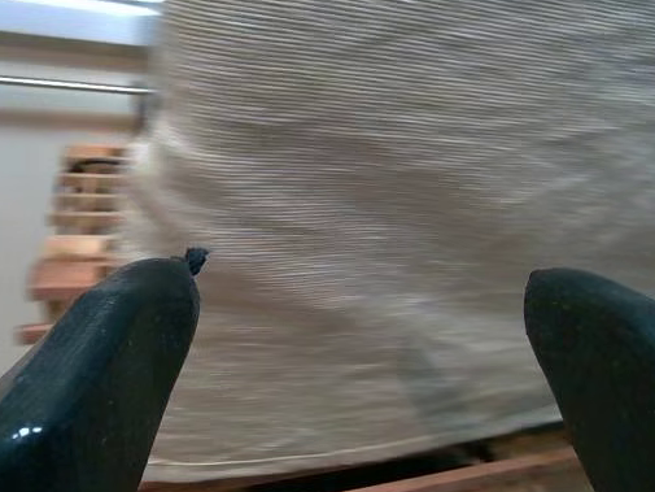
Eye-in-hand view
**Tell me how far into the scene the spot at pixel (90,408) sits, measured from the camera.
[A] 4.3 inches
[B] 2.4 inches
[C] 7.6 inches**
B

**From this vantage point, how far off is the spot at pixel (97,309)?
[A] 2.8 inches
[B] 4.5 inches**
A

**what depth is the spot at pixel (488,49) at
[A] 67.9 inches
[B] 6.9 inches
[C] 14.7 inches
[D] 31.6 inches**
B

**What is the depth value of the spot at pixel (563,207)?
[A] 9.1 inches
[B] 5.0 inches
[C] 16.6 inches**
A

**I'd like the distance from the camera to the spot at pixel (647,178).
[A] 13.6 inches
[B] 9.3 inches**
B

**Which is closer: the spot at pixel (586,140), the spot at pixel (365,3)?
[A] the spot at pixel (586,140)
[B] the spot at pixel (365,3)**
B

